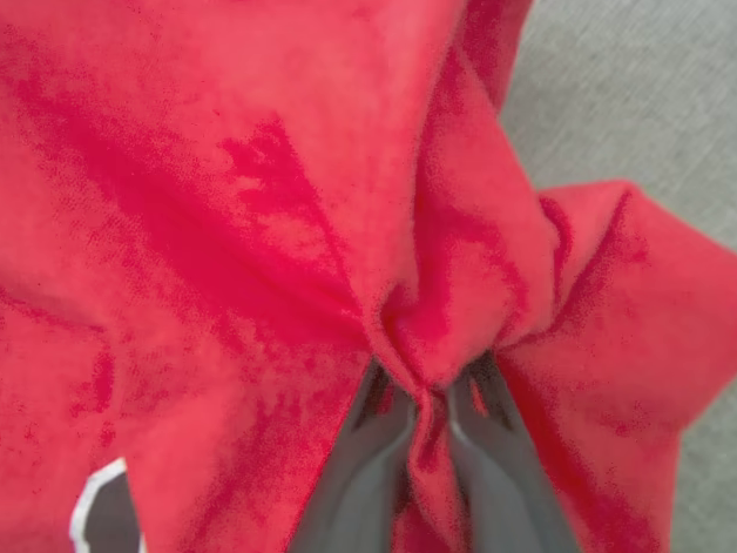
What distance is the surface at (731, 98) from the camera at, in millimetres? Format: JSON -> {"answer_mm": 139}
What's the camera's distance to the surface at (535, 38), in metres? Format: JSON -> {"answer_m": 0.149}
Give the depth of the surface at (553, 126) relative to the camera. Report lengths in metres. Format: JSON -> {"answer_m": 0.143}
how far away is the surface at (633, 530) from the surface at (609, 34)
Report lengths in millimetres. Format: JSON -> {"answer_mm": 123}
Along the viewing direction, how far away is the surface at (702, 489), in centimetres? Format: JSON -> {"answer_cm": 11.8}
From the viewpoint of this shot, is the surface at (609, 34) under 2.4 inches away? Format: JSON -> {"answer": false}
